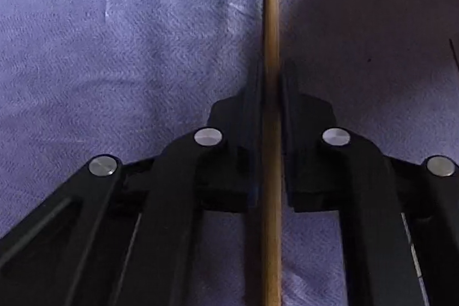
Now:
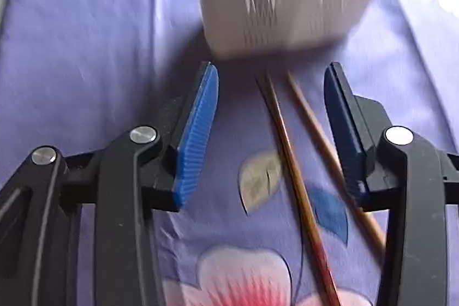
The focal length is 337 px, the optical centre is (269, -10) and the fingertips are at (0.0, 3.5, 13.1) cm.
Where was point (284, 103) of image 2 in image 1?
out of view
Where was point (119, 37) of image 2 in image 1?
out of view
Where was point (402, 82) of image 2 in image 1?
out of view
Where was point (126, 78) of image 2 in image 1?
[198, 19]
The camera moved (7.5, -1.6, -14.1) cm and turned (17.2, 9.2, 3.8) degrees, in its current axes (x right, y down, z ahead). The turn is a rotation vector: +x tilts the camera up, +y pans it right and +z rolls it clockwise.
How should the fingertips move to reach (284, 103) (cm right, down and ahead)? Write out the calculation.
In image 1: out of view, so can't triangulate
Estimated depth ≈ 26.5 cm
Right of the camera ≈ 1.2 cm
Down from the camera ≈ 9.3 cm
From the fingertips = (right, down, depth) - fingertips = (1.2, 9.3, 26.5) - (0.0, 3.5, 13.1) = (1.2, 5.8, 13.4) cm
Between the fingers? no
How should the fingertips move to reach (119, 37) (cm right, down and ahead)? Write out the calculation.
In image 1: out of view, so can't triangulate
Estimated depth ≈ 28.9 cm
Right of the camera ≈ -13.9 cm
Down from the camera ≈ 4.4 cm
From the fingertips = (right, down, depth) - fingertips = (-13.9, 4.4, 28.9) - (0.0, 3.5, 13.1) = (-13.9, 0.9, 15.8) cm
Between the fingers? no
